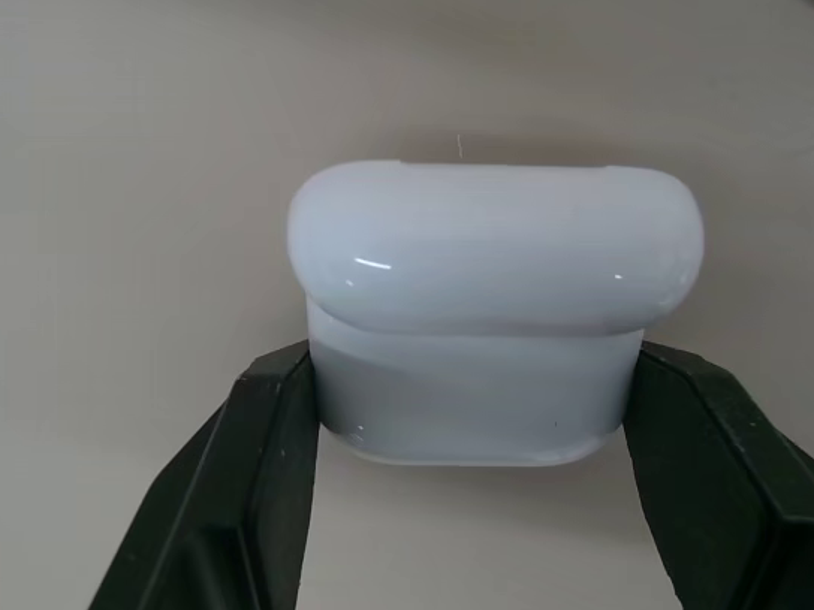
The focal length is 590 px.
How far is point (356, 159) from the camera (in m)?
0.08
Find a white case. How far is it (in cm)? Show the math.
Position in the image: (494, 326)
Endpoints: (307, 311), (658, 318)
Span in the image = √((658 - 307)² + (318 - 311)²) = 351 px
True span ≈ 4.7 cm
Depth = focal length × true span / span in the image = 590 × 4.7 / 351 = 7.9 cm
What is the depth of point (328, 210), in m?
0.07
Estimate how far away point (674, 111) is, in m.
0.08
